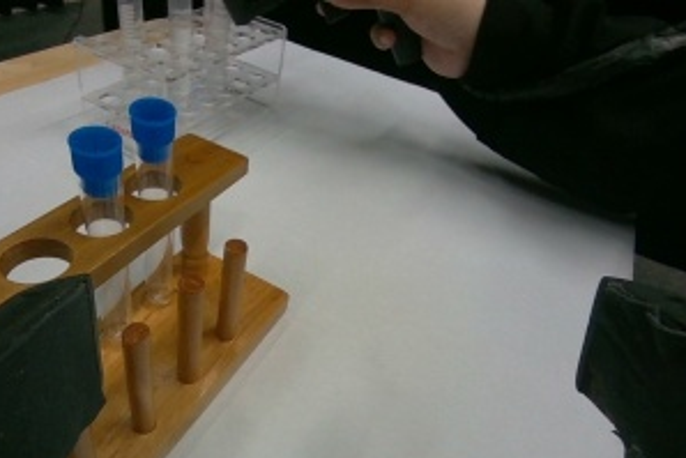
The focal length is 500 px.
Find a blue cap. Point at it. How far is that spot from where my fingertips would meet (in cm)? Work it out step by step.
Where the fingertips would meet: at (334, 309), depth ~ 11.4 cm
Blue cap: at (150, 109), depth ~ 17.9 cm
Ahead = object depth - fingertip depth = 17.9 - 11.4 = 6.5 cm
Right of the fingertips ~ -6.0 cm
Down from the fingertips ~ -6.8 cm
Straight-line distance = sqrt(ahead**2 + right**2 + down**2) = sqrt(6.5**2 + (-6.0)**2 + (-6.8)**2) = 11.2 cm
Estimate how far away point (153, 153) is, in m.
0.182
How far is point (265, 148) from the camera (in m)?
0.413
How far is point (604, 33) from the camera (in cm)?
32.6
